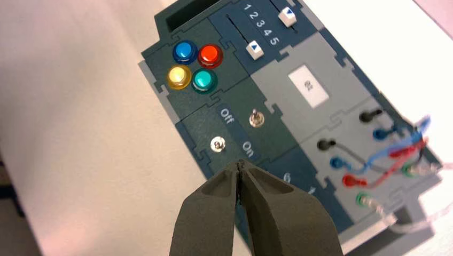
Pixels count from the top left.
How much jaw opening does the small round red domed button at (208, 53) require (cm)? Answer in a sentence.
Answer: The span of the small round red domed button at (208, 53) from edge to edge is 3.2 centimetres.
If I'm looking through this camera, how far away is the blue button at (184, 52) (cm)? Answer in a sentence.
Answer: Along the camera's viewing axis, the blue button at (184, 52) is 28.7 centimetres out.
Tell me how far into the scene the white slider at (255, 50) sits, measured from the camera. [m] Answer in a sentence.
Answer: The camera sees the white slider at (255, 50) at a depth of 0.268 metres.
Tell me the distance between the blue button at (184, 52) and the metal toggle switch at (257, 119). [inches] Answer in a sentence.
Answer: A straight line from the blue button at (184, 52) to the metal toggle switch at (257, 119) would be 4.9 inches long.
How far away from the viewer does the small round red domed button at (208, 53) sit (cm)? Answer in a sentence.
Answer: The camera sees the small round red domed button at (208, 53) at a depth of 28.2 centimetres.
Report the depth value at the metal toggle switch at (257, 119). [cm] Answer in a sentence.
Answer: Measured from the camera, the metal toggle switch at (257, 119) is 26.8 centimetres away.
